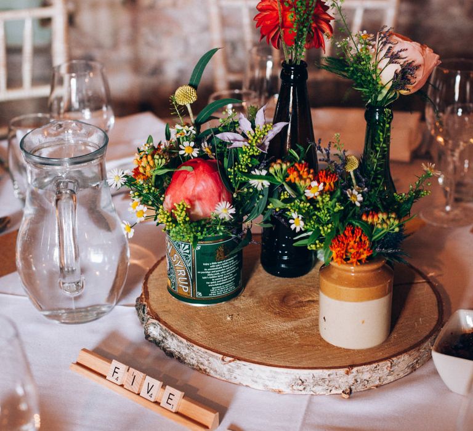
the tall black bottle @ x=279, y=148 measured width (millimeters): 54
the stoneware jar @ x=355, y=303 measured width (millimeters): 70
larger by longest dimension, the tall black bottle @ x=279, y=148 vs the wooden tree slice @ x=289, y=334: wooden tree slice
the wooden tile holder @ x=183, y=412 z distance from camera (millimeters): 885
